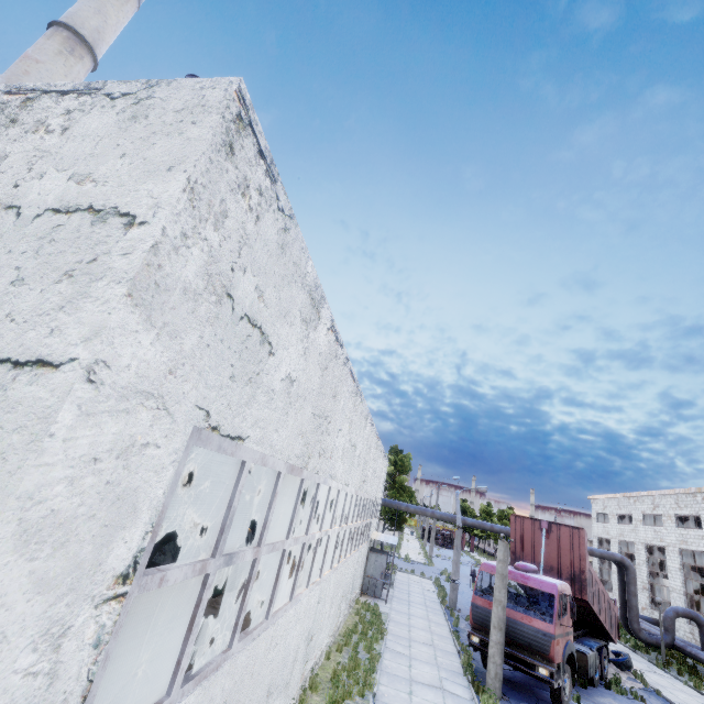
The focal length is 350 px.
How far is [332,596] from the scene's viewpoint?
37.1 ft

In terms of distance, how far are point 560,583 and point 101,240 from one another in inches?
656

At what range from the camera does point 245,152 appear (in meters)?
3.25

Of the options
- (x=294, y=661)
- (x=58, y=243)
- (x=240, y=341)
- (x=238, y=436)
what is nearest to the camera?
(x=58, y=243)

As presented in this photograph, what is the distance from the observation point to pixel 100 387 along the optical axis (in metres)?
2.15

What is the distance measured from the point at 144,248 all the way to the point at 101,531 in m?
1.89

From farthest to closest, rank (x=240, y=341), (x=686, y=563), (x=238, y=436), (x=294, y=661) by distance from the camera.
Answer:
(x=686, y=563), (x=294, y=661), (x=238, y=436), (x=240, y=341)

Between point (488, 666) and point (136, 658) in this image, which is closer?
point (136, 658)

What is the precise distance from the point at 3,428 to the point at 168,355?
98cm

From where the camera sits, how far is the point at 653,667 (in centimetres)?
1972

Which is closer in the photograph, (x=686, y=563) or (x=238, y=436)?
(x=238, y=436)

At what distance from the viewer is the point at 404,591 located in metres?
23.5

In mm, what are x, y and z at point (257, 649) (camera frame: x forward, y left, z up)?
(5418, 1448, -4580)

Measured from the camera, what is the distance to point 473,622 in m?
13.2

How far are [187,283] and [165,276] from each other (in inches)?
9.2

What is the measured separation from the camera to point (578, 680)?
1483 centimetres

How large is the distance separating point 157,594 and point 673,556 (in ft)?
124

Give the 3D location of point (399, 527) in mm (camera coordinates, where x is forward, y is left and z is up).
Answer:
(30391, -4131, -15148)

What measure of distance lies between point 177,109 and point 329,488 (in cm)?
817

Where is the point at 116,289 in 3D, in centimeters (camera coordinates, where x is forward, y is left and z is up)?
(224, 150, 40)

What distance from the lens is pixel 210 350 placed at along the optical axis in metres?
3.16

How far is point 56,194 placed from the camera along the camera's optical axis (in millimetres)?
2736

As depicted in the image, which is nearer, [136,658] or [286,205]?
[286,205]
